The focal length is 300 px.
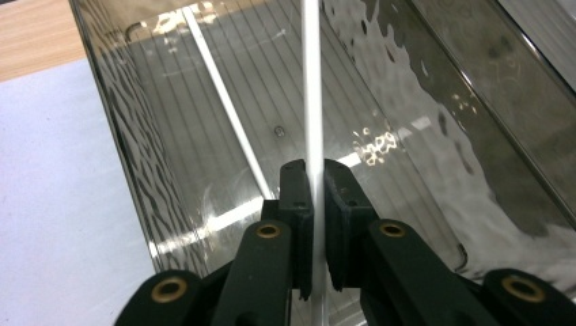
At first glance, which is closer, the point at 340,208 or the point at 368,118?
the point at 340,208

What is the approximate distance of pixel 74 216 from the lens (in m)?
0.179

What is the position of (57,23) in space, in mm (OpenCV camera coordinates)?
(-184, -112, 234)

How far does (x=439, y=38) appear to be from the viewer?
0.470 ft

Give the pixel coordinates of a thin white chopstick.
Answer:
(311, 87)

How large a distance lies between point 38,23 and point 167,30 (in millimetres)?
109

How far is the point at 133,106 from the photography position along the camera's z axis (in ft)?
0.541

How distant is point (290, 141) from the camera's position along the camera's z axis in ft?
0.654

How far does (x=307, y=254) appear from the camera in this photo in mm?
80

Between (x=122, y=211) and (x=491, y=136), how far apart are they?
0.675 feet

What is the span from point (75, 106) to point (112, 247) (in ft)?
0.334

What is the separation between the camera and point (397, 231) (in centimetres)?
7.0

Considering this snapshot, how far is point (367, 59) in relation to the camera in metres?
0.202

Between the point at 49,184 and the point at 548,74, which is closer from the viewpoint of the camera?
the point at 548,74

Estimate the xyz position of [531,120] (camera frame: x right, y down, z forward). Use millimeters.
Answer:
(129, -23, 154)

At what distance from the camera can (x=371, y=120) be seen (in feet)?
0.680

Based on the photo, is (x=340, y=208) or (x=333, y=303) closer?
(x=340, y=208)

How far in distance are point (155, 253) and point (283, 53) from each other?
0.176m
